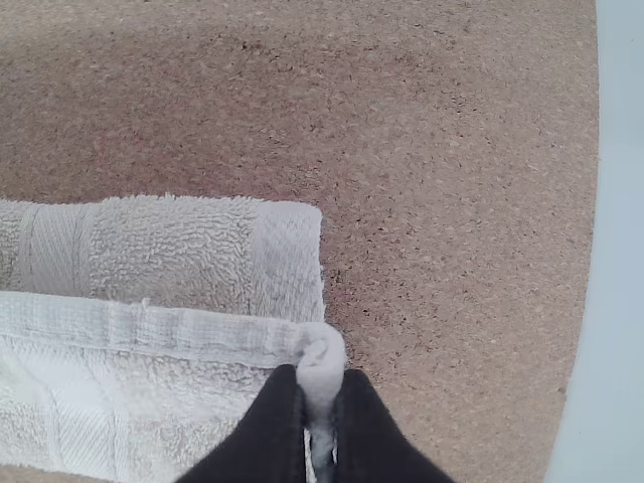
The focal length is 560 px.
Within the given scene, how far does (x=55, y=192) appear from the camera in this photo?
163 millimetres

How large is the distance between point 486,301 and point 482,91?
7.1cm

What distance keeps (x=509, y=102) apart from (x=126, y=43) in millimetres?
134

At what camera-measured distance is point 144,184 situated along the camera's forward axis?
166mm

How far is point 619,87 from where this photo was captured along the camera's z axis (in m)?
0.183

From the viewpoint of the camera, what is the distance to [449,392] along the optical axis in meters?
0.176

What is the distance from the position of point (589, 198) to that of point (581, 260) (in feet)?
0.075

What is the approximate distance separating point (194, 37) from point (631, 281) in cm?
18.2

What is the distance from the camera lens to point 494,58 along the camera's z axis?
17.7 cm

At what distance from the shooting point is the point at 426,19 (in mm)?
174

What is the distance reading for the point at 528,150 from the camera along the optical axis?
17.8 cm

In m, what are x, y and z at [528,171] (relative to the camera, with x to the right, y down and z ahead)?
(0.068, -0.028, 0.178)

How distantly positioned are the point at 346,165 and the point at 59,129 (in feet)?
0.322

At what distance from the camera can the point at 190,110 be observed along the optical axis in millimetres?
167

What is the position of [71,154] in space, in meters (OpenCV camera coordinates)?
(-0.086, -0.033, 0.164)

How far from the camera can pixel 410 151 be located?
17.4 cm

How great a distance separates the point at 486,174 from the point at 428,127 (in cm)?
2.5

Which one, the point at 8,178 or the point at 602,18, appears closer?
the point at 8,178

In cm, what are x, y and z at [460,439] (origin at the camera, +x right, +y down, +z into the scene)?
(4.5, 6.4, 17.7)
